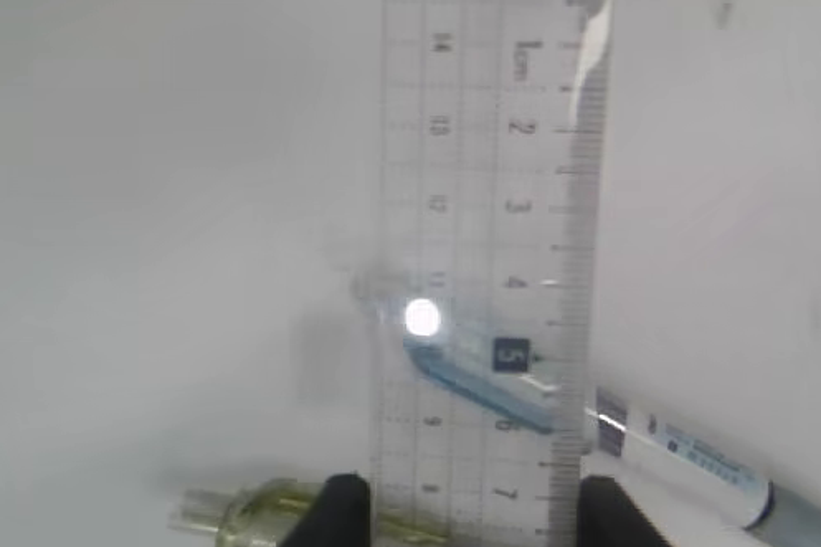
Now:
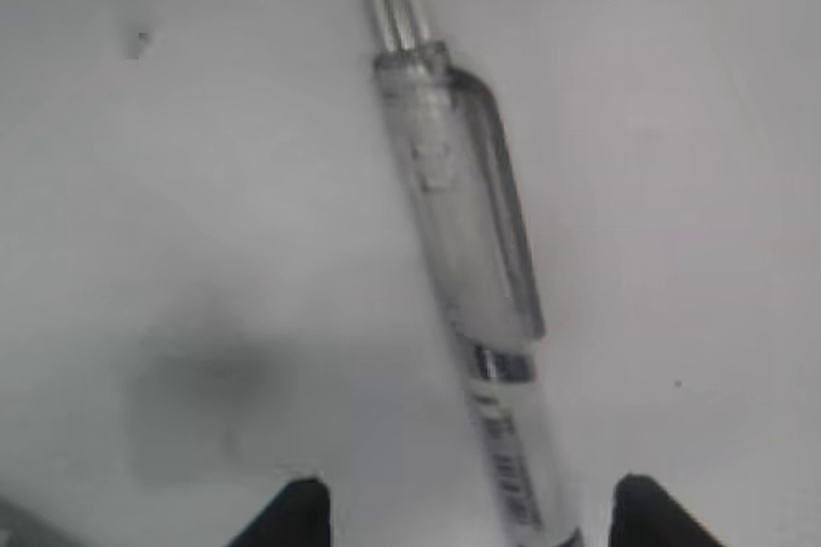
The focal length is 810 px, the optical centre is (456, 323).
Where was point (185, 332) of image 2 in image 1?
[780, 236]
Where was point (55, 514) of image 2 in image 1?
[692, 403]
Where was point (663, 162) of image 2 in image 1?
out of view
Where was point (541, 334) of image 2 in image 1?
out of view
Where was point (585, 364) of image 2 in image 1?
out of view
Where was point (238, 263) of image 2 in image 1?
[816, 171]
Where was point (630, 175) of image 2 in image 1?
out of view
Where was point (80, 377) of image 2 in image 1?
[705, 286]
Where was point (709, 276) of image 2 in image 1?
out of view
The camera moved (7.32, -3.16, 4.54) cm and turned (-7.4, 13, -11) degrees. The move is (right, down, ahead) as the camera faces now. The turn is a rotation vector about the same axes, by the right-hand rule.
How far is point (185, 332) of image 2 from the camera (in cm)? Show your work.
Match in image 1: (780, 236)
Lens distortion: small
Without the rotation = (780, 236) rotated by (7.4, -13, 11) degrees = (606, 181)
Disparity in x = 606 - 185 = 421 px
Pixels from centre = 606 - 456 = 150 px
Depth = (focal length * move right - pixels from centre * move ahead) / disparity = (810 * 7.32 - 150 * 4.54) / 421 = (5929.2 - 681) / 421 = 5248.2 / 421 = 12.5 cm
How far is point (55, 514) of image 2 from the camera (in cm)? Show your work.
Match in image 1: (692, 403)
Lens distortion: small
Without the rotation = (692, 403) rotated by (7.4, -13, 11) degrees = (493, 322)
Disparity in x = 493 - 55 = 438 px
Pixels from centre = 493 - 456 = 37 px
Depth = (focal length * move right - pixels from centre * move ahead) / disparity = (810 * 7.32 - 37 * 4.54) / 438 = (5929.2 - 167.98) / 438 = 5761.22 / 438 = 13.2 cm
